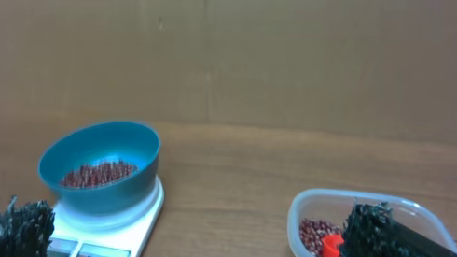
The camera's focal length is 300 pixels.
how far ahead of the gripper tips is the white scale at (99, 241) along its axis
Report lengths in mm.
209
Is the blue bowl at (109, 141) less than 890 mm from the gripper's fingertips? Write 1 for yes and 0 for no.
1
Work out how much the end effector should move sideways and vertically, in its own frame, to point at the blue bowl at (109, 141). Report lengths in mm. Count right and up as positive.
(-158, -191)
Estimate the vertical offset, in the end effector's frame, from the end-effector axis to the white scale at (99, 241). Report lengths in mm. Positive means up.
-245
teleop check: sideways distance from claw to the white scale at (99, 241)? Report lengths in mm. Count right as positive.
-133
